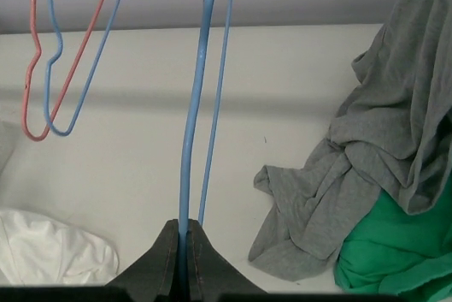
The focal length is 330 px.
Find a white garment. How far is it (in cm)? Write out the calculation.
Position in the image: (37, 250)
Edges: (6, 276), (25, 211)
Apparent span = sqrt((25 - 6)**2 + (276 - 211)**2) = 68 px
Actual span ~ 11.0 cm
Depth = focal length * actual span / apparent span = 330 * 11.0 / 68 = 53.4 cm
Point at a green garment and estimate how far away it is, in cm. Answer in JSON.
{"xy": [400, 254], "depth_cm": 40.4}
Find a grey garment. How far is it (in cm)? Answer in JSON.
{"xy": [390, 139], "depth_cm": 40.9}
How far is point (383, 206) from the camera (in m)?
0.42
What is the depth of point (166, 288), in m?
0.08
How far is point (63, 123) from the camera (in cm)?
68.9
